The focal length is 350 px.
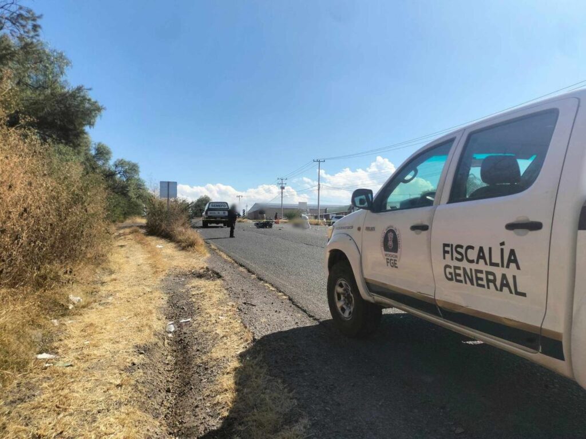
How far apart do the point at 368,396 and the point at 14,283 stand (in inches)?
184

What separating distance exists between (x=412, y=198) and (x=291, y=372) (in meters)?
2.02

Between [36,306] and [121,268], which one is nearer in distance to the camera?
[36,306]

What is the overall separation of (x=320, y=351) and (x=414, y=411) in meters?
1.31

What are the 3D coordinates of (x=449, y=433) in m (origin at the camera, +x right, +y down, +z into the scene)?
(1.06, 1.45, 2.33)

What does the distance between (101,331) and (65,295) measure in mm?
1475

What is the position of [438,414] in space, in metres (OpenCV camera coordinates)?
(1.08, 1.44, 2.56)

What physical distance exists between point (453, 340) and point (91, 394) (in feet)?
12.1

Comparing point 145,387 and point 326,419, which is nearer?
point 326,419

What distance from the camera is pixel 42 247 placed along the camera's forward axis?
17.1 ft

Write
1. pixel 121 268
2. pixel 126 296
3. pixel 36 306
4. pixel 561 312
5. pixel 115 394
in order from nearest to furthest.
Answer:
pixel 561 312 < pixel 115 394 < pixel 36 306 < pixel 126 296 < pixel 121 268

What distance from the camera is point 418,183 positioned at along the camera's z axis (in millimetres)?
3281

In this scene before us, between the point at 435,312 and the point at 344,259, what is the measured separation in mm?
1607

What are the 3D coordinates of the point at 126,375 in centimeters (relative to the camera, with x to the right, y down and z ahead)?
(-156, 146, 323)

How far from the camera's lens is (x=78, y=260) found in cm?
691

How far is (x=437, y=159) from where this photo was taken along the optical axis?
3.10 metres

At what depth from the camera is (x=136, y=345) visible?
12.8 feet

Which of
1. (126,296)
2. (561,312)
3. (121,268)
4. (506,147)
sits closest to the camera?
(561,312)

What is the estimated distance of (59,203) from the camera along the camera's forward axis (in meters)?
6.21

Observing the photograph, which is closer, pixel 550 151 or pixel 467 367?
pixel 550 151

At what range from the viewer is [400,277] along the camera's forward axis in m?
3.11

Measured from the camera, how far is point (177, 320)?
495 cm

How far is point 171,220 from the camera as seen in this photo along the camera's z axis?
17.1 m
